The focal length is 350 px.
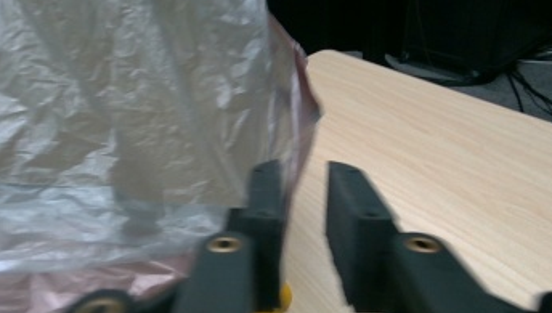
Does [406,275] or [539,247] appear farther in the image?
[539,247]

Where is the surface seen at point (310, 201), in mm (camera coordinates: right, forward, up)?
(40, 407, -53)

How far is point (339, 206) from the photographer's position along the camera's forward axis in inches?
3.48

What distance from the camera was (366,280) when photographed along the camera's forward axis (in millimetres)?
78

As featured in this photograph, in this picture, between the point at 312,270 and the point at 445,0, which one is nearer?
the point at 312,270

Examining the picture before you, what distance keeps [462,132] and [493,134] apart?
0.035m

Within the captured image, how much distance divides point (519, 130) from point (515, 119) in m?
0.026

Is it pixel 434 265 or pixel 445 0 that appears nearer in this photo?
pixel 434 265

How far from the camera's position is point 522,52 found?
1689mm

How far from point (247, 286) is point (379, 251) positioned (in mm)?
31

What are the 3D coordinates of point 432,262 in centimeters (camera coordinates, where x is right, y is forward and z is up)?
(2.9, 6.4, -2.0)

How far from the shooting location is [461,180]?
393mm

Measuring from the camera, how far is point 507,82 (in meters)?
1.642

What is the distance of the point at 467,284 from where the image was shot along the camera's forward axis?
0.057 m

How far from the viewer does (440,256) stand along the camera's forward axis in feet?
0.215

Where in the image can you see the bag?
(95, 111)

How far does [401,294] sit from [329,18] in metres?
1.764

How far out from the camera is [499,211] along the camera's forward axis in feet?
1.156
